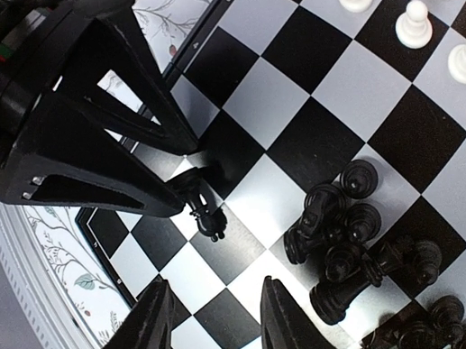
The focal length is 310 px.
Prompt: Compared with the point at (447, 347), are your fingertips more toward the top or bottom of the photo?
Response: top

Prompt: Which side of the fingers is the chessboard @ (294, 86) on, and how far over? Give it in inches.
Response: 1.4 in to the right

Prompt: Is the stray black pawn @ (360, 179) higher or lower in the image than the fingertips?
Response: higher

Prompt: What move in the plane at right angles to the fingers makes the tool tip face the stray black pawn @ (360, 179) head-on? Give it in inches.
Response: 1.9 in to the right, 1.3 in up

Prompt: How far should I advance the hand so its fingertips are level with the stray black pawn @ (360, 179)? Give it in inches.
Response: about 0.7 in

